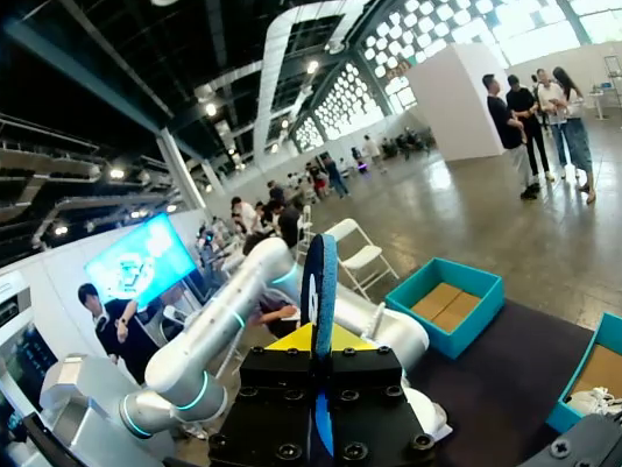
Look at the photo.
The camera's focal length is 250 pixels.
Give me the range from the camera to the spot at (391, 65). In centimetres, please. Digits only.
581.7
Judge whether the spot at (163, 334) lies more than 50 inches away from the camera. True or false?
true
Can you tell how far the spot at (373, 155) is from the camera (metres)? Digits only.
7.441
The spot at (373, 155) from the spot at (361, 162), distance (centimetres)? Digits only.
46.0
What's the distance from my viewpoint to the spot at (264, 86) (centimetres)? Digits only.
581.0
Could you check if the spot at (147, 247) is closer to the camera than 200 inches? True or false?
true
